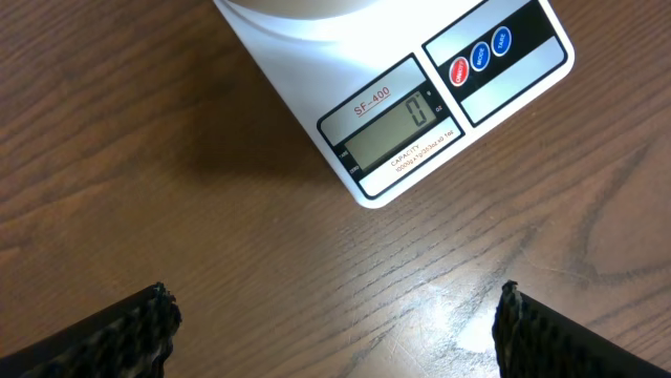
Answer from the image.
depth to the point at x=606, y=233: 8.3 inches.
depth to the point at x=545, y=25: 7.5 inches.
depth to the point at x=240, y=276: 8.5 inches.
depth to the point at x=201, y=124: 8.4 inches.
depth to the point at x=507, y=39: 7.5 inches.
depth to the point at x=534, y=269: 8.4 inches.
depth of the point at x=439, y=156: 7.7 inches.
